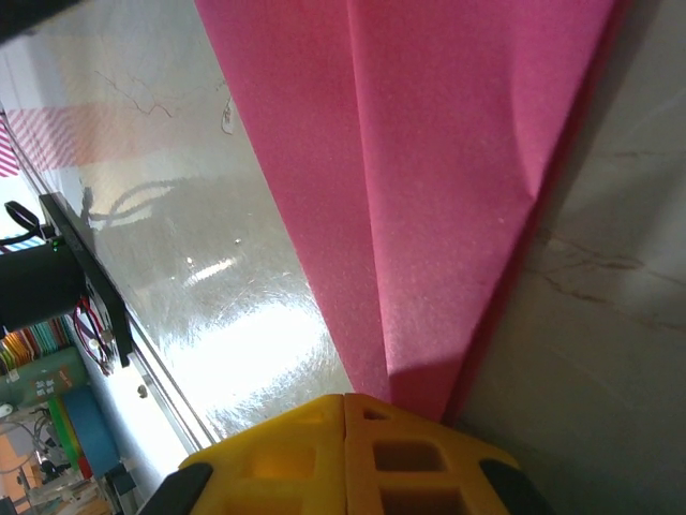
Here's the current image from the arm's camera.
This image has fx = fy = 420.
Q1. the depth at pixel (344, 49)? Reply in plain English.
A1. Pixel (344, 49) has a depth from the camera of 6.8 centimetres.

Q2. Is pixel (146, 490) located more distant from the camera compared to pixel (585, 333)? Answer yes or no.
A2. yes

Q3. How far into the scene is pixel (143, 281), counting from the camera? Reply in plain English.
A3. Measured from the camera, pixel (143, 281) is 22.7 centimetres away.

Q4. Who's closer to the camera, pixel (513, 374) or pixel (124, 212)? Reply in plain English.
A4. When pixel (513, 374) and pixel (124, 212) are compared by distance to the camera, the closer is pixel (513, 374).

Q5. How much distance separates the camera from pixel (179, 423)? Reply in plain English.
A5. From the lens, pixel (179, 423) is about 27.0 centimetres away.

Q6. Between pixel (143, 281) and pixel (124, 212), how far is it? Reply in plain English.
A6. Going straight from pixel (124, 212) to pixel (143, 281) covers 3.9 centimetres.

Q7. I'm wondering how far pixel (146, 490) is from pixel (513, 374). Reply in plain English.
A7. A straight line from pixel (513, 374) to pixel (146, 490) would be 67.6 centimetres long.

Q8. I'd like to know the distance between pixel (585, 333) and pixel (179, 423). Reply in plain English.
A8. The real-world distance between pixel (585, 333) and pixel (179, 423) is approximately 27.1 centimetres.

